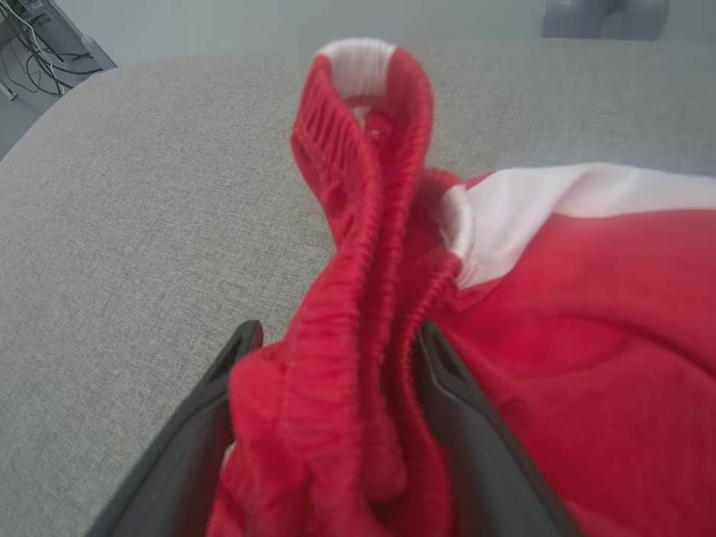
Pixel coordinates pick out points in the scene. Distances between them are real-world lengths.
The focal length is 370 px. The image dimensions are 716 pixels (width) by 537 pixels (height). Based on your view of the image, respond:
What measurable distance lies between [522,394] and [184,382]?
0.125 metres

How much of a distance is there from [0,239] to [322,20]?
19.35 inches

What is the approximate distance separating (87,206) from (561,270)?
0.891 feet

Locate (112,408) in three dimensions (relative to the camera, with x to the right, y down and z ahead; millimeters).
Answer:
(-107, 61, 148)

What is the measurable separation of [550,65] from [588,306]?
135 mm

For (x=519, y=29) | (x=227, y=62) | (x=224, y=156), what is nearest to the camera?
(x=224, y=156)

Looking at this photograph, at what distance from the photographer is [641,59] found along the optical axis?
17.8 centimetres

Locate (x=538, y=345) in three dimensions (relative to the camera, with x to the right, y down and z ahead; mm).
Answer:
(56, 24, 117)

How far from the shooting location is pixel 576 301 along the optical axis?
4.61 inches

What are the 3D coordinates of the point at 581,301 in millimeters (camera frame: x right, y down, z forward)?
(68, 10, 117)

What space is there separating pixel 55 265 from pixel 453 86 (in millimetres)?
251

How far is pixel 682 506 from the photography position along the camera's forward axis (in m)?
0.088

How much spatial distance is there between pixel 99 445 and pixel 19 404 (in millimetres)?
69

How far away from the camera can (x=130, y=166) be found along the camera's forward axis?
0.243m

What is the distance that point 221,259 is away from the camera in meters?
0.172

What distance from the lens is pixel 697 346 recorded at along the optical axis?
0.341ft

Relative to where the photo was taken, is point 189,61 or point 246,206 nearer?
point 246,206

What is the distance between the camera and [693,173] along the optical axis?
0.446 feet

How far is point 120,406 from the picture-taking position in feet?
0.482

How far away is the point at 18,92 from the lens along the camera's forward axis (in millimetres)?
1326

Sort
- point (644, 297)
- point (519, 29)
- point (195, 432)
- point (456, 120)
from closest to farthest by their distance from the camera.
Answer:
point (195, 432) → point (644, 297) → point (456, 120) → point (519, 29)

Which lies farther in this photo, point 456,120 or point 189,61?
point 189,61
